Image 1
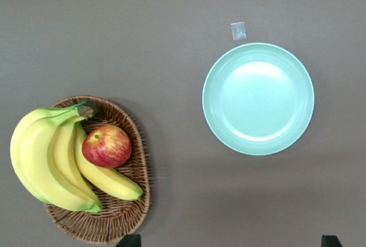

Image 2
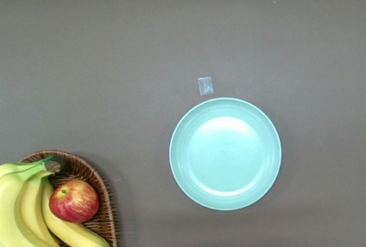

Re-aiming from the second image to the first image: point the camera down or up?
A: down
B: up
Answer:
A
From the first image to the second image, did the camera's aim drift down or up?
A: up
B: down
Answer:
A
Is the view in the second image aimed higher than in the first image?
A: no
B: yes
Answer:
B
